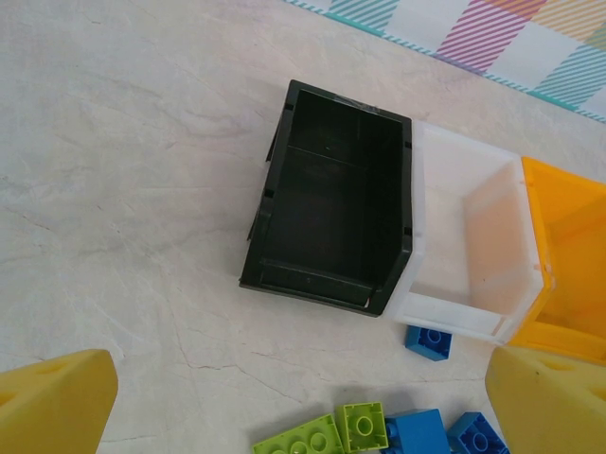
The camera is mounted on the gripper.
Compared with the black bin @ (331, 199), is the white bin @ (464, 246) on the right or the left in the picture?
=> right
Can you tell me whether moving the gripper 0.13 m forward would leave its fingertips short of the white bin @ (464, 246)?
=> yes
